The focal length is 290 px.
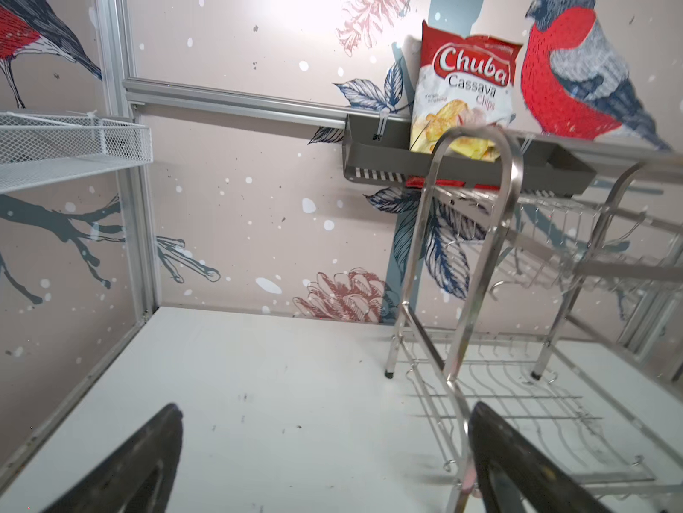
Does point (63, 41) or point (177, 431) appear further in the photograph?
point (63, 41)

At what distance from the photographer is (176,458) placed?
9.1 cm

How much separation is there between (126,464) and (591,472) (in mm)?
619

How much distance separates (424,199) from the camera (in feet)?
1.42

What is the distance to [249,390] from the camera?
1.555 feet

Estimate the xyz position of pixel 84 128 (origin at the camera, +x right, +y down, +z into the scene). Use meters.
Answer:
(-0.352, -0.164, 0.368)

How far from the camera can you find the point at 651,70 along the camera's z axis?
0.58 m

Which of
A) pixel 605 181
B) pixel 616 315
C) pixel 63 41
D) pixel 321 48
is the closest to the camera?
pixel 63 41

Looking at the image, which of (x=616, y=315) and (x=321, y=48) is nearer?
(x=321, y=48)

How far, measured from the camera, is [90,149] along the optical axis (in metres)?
0.40

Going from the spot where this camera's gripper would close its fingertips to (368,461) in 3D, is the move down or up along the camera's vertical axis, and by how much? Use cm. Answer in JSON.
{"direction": "down", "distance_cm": 21.3}

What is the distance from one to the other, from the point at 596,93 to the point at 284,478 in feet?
2.74

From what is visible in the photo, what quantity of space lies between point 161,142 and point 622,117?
0.92 m

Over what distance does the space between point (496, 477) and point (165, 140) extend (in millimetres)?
661

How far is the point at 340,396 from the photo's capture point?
0.49 metres

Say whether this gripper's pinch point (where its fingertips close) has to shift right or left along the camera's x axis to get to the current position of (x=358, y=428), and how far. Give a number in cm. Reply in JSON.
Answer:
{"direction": "right", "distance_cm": 3.1}

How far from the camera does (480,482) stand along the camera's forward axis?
0.301ft

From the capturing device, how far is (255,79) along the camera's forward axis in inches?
20.63

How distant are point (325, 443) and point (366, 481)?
69 mm

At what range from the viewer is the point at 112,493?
0.206 ft

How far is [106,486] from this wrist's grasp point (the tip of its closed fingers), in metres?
0.06

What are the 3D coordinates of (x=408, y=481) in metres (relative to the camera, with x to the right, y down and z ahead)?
(0.087, 0.275, 0.392)

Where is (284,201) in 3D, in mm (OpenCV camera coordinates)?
(-126, -113, 616)

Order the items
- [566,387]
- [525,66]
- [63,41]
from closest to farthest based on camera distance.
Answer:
[63,41]
[525,66]
[566,387]

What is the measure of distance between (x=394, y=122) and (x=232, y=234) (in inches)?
15.69

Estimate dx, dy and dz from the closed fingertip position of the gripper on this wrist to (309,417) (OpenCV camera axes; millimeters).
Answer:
(-44, 183, 354)

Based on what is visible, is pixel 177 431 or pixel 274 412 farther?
pixel 274 412
